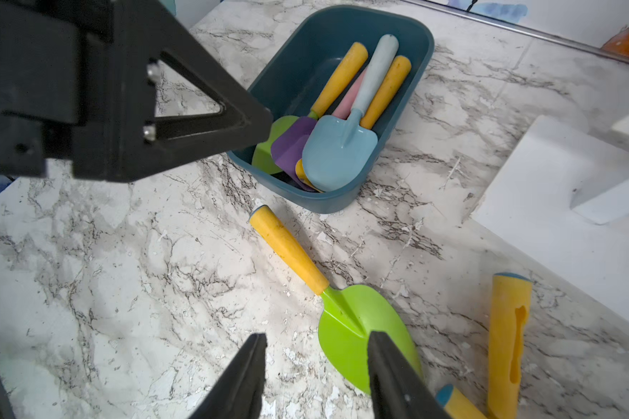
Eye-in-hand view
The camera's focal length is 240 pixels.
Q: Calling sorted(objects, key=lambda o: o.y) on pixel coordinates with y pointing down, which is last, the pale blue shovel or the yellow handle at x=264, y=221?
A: the yellow handle
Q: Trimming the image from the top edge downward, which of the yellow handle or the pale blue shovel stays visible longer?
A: the yellow handle
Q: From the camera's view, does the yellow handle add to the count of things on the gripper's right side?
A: no
